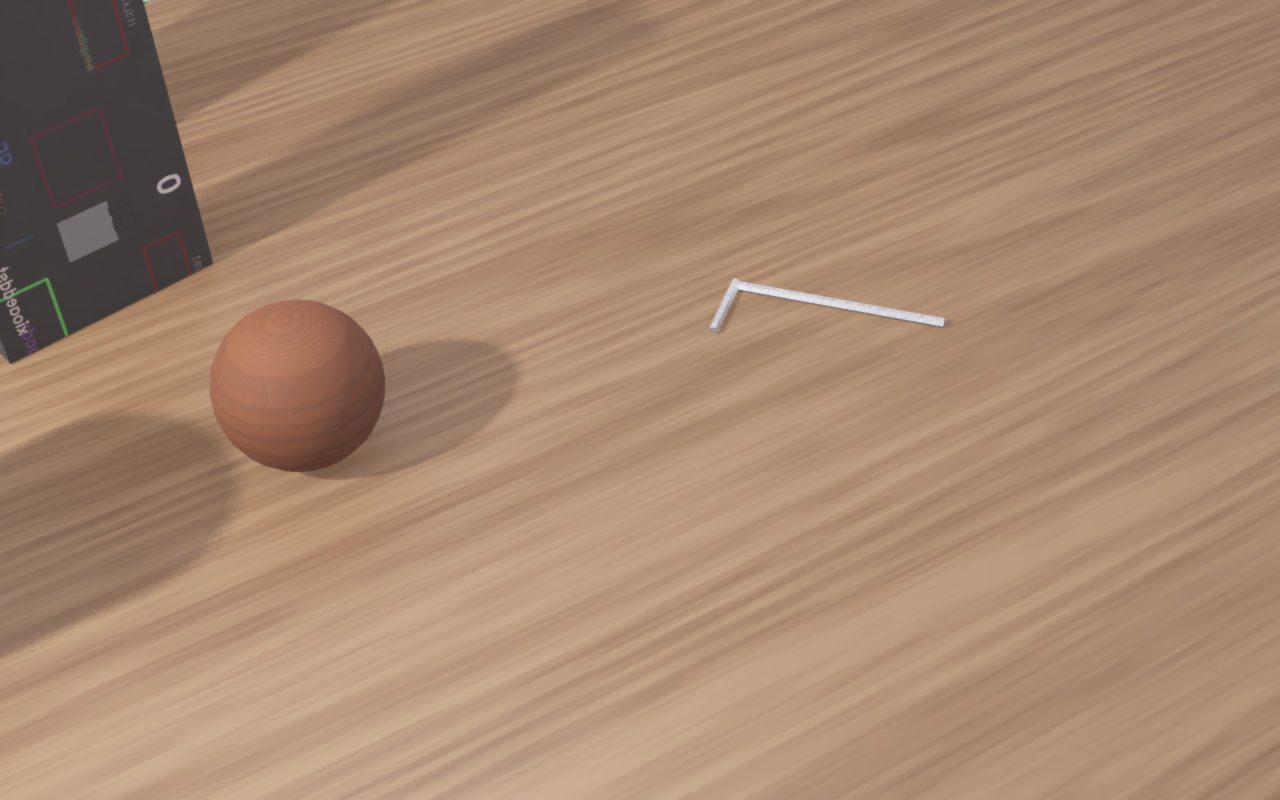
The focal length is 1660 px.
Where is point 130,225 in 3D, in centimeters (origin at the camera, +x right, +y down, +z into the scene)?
(-18.7, -6.4, 60.8)

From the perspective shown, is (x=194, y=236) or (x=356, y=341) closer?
(x=356, y=341)

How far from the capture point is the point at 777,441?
1.832 ft

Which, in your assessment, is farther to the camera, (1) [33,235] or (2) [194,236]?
(2) [194,236]

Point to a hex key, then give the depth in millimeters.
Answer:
[819,302], 609 millimeters

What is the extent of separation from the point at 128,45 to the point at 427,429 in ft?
0.551

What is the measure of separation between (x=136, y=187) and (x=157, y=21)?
216mm

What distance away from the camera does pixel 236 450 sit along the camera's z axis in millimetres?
565

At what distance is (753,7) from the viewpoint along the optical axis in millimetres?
774

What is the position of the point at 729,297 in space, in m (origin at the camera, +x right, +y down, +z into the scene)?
(0.033, -0.038, 0.611)

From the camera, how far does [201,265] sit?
639 millimetres

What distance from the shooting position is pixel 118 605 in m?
0.516

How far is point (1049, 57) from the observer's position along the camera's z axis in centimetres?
73.2

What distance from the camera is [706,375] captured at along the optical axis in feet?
1.918

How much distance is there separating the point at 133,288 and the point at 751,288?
232 mm

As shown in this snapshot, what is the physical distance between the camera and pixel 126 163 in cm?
59.4

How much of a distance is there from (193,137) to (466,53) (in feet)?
0.422

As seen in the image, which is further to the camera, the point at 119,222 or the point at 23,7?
the point at 119,222
